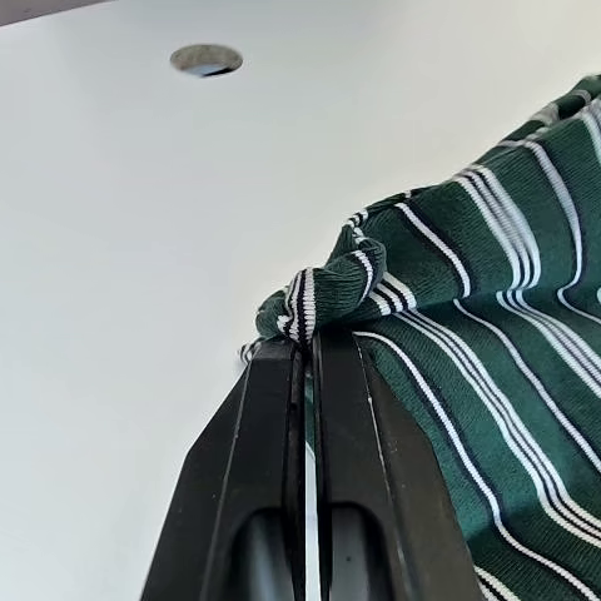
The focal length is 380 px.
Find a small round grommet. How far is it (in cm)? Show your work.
Pixel: (205, 58)
Edges: (169, 61), (243, 61)
Size in pixels = 243 - 169 = 74 px
True size ≈ 6.0 cm
Depth = focal length · true size / size in pixels = 380 · 6.0 / 74 = 30.8 cm
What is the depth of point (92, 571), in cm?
12.1
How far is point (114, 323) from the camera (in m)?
0.174
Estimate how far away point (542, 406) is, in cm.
11.5
